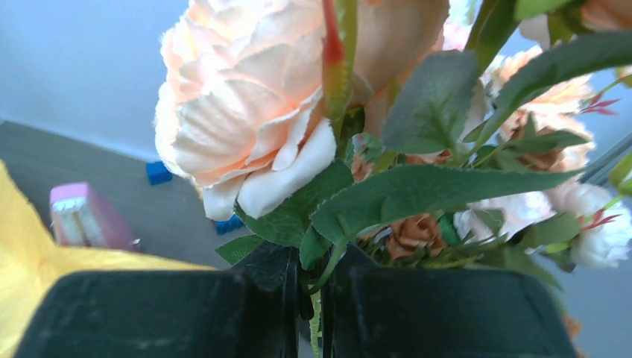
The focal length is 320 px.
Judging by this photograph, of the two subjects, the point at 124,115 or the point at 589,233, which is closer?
the point at 589,233

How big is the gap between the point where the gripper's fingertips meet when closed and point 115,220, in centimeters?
42.4

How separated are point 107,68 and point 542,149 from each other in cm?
64.9

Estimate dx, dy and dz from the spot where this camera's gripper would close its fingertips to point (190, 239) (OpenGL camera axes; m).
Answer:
(-0.232, -0.093, -0.442)

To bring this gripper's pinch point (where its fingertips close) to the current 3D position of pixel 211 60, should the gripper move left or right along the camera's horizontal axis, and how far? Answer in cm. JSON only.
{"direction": "left", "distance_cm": 2.0}

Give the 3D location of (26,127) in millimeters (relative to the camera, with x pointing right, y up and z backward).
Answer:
(-624, 113, -683)

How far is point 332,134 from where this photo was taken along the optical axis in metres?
0.074

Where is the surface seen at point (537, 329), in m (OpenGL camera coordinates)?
(0.022, -0.015, -0.031)

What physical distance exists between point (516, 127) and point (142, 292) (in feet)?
0.909

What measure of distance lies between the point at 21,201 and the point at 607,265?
688mm

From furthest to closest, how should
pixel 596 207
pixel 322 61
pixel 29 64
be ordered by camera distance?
pixel 29 64 → pixel 596 207 → pixel 322 61

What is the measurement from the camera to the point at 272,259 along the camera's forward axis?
86 millimetres

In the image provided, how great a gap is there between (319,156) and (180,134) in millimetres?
30

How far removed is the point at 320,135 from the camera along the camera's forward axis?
0.073 meters

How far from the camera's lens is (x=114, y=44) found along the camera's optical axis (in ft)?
1.724

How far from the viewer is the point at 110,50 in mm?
534

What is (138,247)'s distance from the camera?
560 mm

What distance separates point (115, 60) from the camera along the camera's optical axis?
0.546 m

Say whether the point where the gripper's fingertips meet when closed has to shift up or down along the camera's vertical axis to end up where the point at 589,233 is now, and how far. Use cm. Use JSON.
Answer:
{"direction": "down", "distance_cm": 2.4}

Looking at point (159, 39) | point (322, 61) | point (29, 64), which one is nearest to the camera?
point (322, 61)

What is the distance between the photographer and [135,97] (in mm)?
594

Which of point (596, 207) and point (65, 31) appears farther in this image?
point (65, 31)

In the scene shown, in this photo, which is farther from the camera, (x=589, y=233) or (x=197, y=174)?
(x=589, y=233)

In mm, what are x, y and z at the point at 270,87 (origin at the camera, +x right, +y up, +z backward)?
(-10, 20, -69)

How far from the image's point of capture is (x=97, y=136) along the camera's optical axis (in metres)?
0.687

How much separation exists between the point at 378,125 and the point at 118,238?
0.493m

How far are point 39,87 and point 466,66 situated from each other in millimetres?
805
